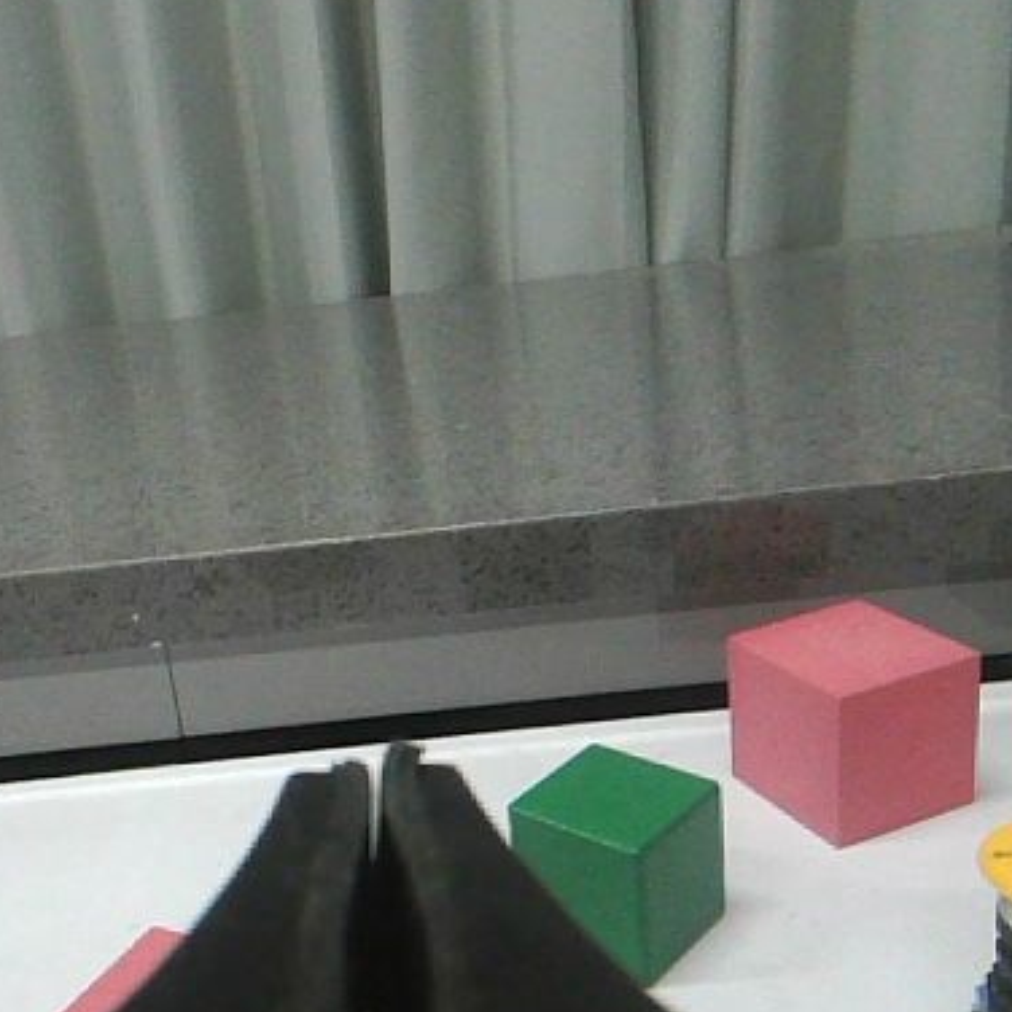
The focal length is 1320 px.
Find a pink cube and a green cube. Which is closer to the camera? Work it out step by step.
Pink cube: pixel (857, 701), depth ~ 44.0 cm
Green cube: pixel (617, 830), depth ~ 39.9 cm
Comparison: 39.9 < 44.0
Closer to the camera: green cube
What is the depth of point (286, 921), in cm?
8.6
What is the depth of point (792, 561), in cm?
53.4
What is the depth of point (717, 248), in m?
1.107
